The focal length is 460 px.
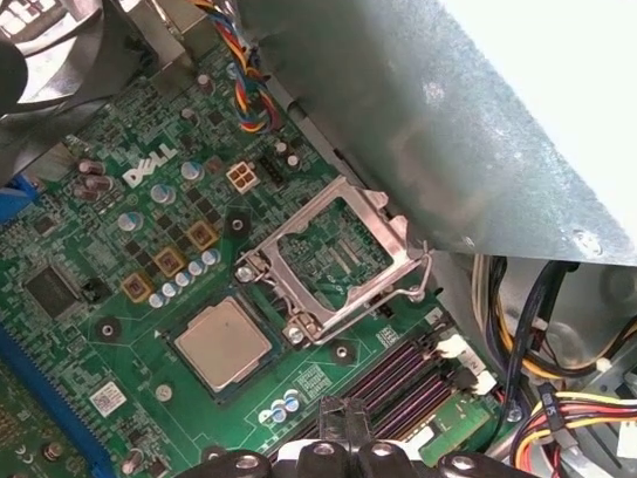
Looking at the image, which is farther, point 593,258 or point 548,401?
point 548,401

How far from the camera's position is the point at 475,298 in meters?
0.216

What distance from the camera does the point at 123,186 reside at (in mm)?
210

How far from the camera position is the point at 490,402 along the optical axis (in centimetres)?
21.9

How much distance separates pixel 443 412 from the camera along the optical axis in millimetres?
202

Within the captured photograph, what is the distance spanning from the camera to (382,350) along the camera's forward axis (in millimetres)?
216

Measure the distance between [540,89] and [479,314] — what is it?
0.522 feet

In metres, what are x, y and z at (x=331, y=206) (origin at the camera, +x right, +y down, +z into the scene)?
(0.006, -0.015, 0.215)

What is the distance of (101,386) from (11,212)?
8.7 cm

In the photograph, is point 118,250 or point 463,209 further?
point 118,250

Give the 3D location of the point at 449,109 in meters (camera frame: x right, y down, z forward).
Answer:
(0.028, -0.027, 0.098)

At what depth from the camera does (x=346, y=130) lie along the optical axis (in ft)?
0.599

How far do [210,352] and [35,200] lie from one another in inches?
4.13

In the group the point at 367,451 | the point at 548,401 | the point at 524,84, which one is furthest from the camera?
the point at 548,401

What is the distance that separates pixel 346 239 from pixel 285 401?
79 millimetres

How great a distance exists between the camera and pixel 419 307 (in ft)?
0.714

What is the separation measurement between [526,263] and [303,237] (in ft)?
0.370

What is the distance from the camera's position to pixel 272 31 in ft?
0.562

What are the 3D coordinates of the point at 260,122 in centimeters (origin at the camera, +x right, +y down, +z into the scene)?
(-2.6, -5.2, 20.5)

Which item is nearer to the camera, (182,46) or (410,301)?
(182,46)

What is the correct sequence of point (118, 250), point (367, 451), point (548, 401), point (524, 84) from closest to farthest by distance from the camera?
1. point (524, 84)
2. point (367, 451)
3. point (548, 401)
4. point (118, 250)

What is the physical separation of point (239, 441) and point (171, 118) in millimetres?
151

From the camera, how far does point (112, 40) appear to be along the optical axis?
0.141m
